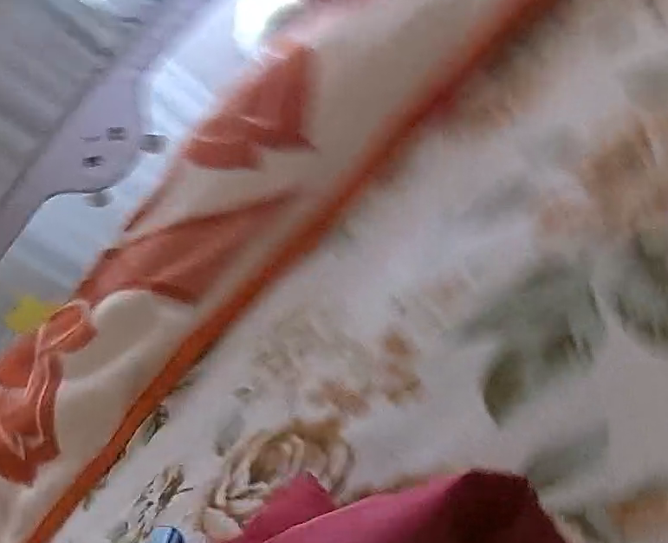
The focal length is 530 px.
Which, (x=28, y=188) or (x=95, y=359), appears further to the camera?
(x=28, y=188)

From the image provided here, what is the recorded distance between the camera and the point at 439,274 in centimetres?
41.9

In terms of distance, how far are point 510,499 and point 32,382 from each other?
0.923 m

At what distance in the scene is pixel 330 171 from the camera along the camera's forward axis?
26.48 inches

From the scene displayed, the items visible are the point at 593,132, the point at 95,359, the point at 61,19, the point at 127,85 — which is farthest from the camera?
the point at 61,19

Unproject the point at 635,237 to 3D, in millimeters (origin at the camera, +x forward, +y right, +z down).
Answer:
(299, 189, -32)

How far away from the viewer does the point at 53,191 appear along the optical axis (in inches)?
48.19

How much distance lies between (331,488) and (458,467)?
0.099 m

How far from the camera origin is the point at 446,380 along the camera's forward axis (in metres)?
0.331

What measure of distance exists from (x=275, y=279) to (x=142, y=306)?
0.656ft

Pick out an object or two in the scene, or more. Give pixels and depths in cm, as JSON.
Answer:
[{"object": "grey bed rail", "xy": [55, 156], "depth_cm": 118.2}]

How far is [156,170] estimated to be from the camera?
1.250m

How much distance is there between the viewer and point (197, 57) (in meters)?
1.147

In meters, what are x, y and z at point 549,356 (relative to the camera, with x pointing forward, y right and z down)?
(0.287, 0.124, 0.043)

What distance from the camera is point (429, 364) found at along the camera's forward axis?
0.353m

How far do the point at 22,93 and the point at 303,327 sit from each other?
5.515 feet

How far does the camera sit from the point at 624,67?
434 millimetres

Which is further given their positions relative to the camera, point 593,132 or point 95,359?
point 95,359
